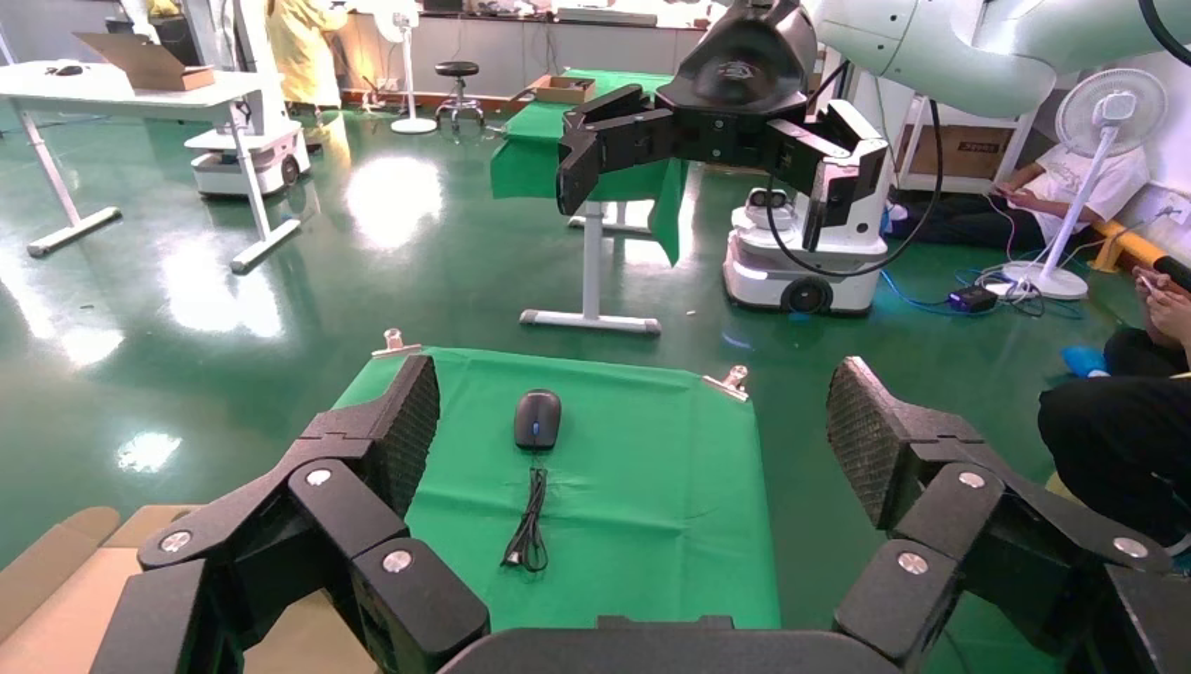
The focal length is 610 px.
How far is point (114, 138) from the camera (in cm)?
399.9
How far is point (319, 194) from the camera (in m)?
3.352
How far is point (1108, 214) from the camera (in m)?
2.704
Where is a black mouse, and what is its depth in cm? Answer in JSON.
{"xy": [537, 419], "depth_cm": 80.0}
